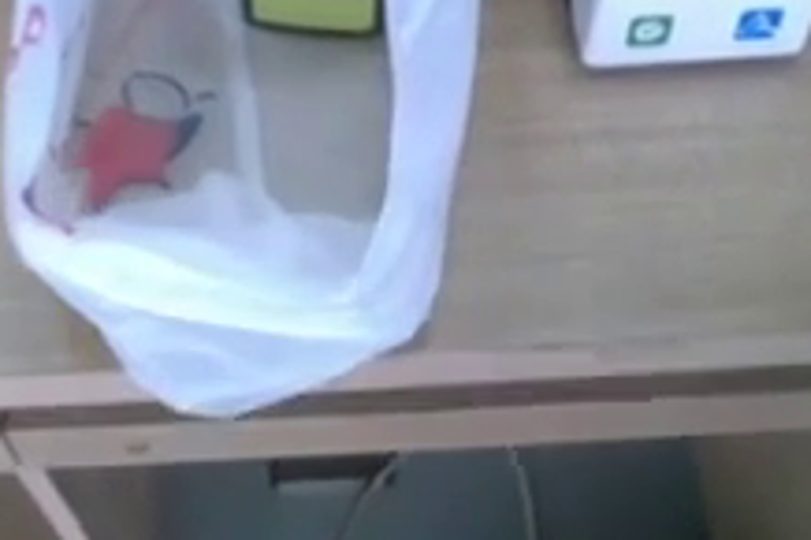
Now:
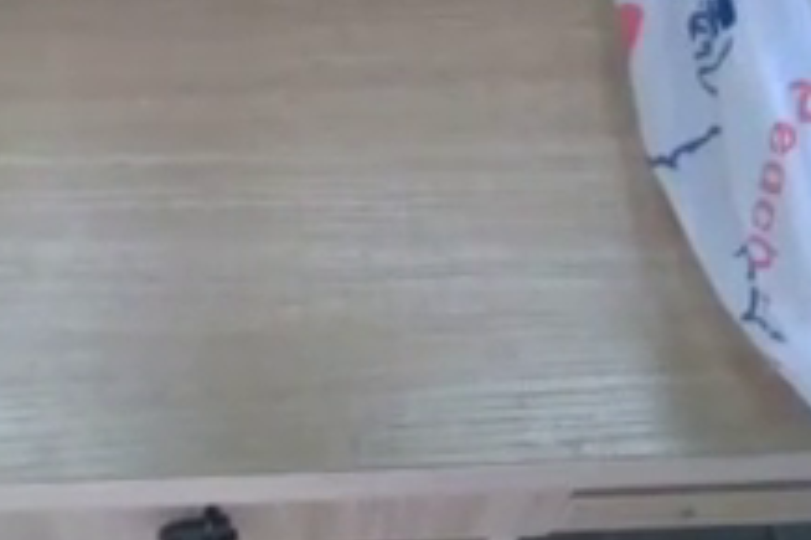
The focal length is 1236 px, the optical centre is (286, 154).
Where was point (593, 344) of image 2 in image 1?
out of view
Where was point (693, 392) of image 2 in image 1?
[17, 314]
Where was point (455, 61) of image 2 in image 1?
out of view
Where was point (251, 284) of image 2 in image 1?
out of view
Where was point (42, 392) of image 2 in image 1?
out of view
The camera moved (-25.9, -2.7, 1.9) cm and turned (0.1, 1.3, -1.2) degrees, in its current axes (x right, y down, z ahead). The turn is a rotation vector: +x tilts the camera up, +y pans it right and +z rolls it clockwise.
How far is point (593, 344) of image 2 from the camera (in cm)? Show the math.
Same point in image 1: out of view, so can't triangulate
Depth by eye ~ 45.0 cm
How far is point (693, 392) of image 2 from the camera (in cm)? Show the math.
Same point in image 1: (17, 314)
Lens distortion: small
Corrected for the turn = (17, 314) rotated by (-0.1, -1.3, 1.2) degrees = (-16, 311)
Shift in x = -16 - 693 = -709 px
Pixels from centre = -16 - 286 = -302 px
Depth = (focal length * move right - pixels from centre * move ahead) / shift = (1236 * (-25.9) - (-302) * 1.9) / (-709) = (-32012.4 - (-573.8)) / (-709) = -31438.6 / (-709) = 44.3 cm
